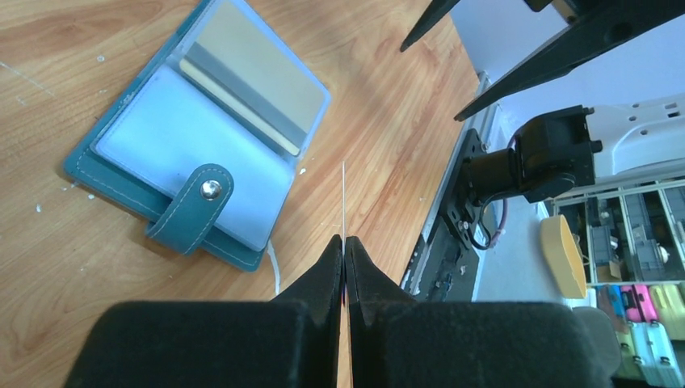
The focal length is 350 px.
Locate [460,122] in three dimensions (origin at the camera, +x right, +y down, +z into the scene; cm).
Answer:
(16.2, -10.9, 50.7)

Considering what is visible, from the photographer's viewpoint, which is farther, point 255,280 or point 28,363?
point 255,280

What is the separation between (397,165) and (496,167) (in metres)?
0.15

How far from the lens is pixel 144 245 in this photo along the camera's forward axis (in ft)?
0.53

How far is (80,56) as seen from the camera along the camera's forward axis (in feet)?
0.52

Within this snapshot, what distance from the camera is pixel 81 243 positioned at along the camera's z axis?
14.5 cm

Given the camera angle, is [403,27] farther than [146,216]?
Yes

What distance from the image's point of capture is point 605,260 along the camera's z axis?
3.91 m

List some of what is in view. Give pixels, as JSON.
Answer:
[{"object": "card", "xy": [343, 200]}]

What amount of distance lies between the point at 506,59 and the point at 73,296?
2.387 ft

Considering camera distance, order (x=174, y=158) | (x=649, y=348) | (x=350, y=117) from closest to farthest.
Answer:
(x=174, y=158) → (x=350, y=117) → (x=649, y=348)

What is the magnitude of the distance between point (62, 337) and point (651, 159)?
0.47m

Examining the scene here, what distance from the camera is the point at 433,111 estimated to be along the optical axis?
446 millimetres

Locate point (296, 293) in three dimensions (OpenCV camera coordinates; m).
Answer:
(-0.013, 0.023, 0.085)

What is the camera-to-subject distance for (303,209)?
0.24 metres

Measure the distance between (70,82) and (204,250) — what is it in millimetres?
98

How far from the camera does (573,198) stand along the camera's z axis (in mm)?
4668

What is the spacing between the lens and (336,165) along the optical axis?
280 millimetres
